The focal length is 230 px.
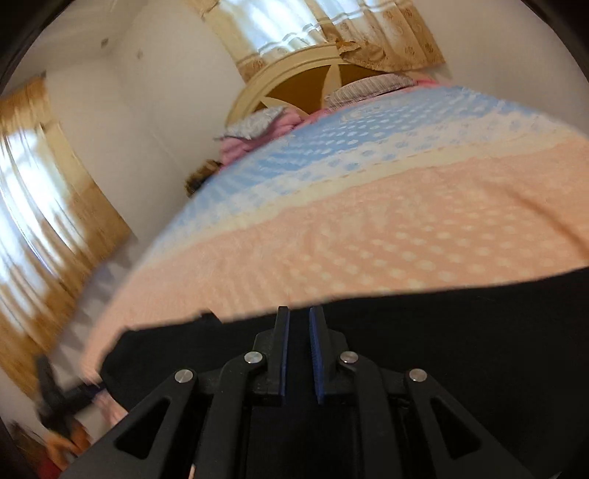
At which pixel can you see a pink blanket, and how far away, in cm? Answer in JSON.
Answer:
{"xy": [252, 144], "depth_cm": 129.6}

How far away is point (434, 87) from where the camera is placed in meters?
0.770

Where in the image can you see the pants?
(479,332)

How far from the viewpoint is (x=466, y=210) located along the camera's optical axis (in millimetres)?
170

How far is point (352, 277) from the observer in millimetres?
191

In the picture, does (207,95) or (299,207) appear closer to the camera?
(299,207)

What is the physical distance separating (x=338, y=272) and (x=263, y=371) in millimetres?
143

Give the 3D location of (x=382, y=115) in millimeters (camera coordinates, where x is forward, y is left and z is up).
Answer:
(615, -286, 456)

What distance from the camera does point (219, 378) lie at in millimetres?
64

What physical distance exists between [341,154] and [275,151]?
0.525m

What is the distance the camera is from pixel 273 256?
28.7 centimetres

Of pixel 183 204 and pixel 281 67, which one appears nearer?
pixel 281 67

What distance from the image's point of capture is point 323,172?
17.19 inches

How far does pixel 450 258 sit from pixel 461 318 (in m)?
0.051

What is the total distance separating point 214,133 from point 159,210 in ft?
2.838

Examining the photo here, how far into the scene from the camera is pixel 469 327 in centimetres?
11.1

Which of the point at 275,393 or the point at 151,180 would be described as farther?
the point at 151,180

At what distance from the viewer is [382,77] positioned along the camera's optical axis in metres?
1.075

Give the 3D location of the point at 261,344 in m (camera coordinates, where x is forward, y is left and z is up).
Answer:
(0.087, 0.014, -0.037)
